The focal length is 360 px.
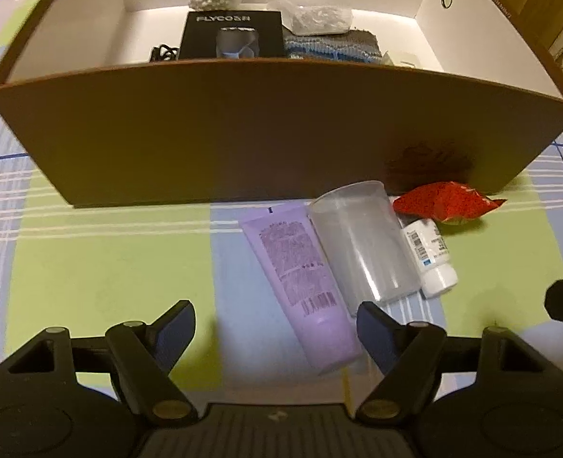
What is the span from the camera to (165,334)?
4.10 inches

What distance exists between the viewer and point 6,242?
19.8 centimetres

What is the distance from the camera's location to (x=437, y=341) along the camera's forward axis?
0.085 meters

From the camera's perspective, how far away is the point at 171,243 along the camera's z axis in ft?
0.704

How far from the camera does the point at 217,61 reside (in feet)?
0.403

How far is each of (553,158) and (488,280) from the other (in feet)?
0.605

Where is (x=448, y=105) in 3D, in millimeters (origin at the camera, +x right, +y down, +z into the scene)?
(82, -60, 154)

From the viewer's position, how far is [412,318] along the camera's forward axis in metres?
0.209

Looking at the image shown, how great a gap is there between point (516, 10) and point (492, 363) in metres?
0.910

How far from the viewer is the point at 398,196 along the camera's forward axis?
0.242 meters

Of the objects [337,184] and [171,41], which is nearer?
[337,184]

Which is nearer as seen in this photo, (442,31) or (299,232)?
(299,232)

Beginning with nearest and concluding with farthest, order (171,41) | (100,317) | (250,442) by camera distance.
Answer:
(250,442) → (100,317) → (171,41)

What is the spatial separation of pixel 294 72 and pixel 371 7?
287 millimetres

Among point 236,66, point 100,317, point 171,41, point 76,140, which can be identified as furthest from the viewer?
point 171,41

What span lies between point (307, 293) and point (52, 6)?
235 mm

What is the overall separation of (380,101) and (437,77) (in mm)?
29

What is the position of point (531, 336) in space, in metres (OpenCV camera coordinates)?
(0.186, 0.081, 0.210)

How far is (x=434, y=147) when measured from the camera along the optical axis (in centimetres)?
18.7

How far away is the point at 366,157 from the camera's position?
0.637 feet

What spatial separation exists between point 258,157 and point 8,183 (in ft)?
0.663

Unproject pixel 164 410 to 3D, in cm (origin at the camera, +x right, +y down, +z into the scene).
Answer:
(-2.2, 3.5, 6.0)

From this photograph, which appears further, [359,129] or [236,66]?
[359,129]
